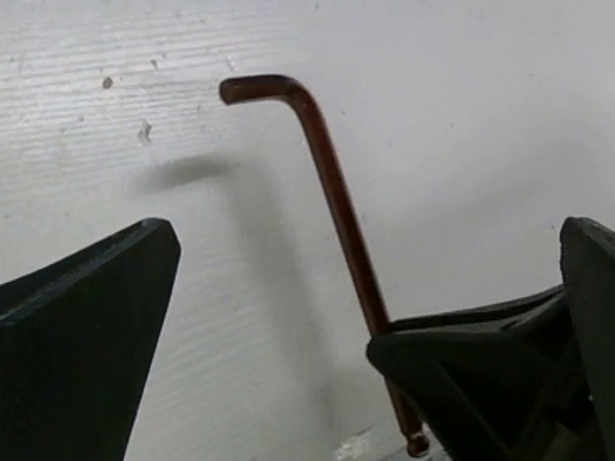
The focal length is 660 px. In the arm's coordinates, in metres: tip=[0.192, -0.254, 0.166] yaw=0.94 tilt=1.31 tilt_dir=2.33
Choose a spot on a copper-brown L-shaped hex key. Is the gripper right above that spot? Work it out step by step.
Copper-brown L-shaped hex key: pixel (241, 89)
Going straight down, the gripper lands at: (151, 311)
Error right in the picture: about 0.018 m
Error up in the picture: about 0.096 m
Picture right, in the arm's axes = (cos(yaw), sin(yaw)) = (cos(0.94), sin(0.94)) = (0.590, 0.808)
Picture up, in the arm's axes = (-sin(yaw), cos(yaw)) = (-0.808, 0.590)
Move = error right * picture right + error up * picture up = 0.018 * (0.590, 0.808) + 0.096 * (-0.808, 0.590) = (-0.067, 0.071) m
Goal = tip + move = (0.192, -0.254) + (-0.067, 0.071) = (0.125, -0.183) m
Distance to move = sqrt((-0.067)^2 + 0.071^2) = 0.098 m
Lined up (within 0.02 m)? 0.098 >= 0.02, so no
